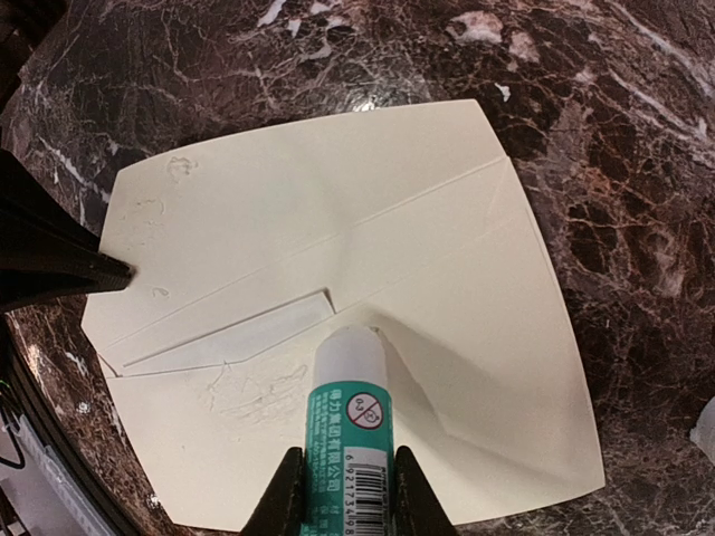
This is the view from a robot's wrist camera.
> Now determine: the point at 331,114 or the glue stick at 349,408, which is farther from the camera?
The point at 331,114.
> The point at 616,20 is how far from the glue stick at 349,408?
Around 13.4 centimeters.
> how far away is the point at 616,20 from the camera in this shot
Around 7.8 centimeters.
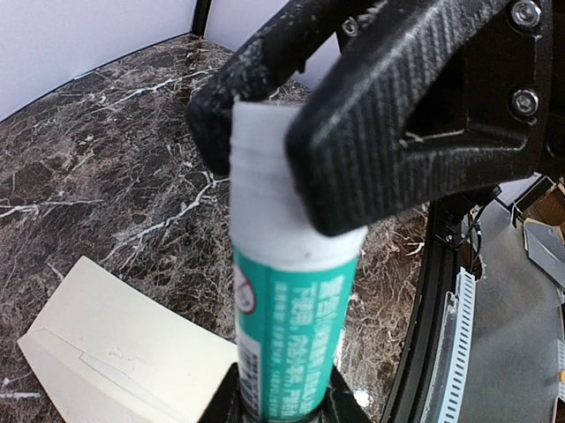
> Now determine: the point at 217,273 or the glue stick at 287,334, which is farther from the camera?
The point at 217,273.
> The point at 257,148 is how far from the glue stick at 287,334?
Around 3.6 centimeters.
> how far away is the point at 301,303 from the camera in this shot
Around 5.2 centimeters.
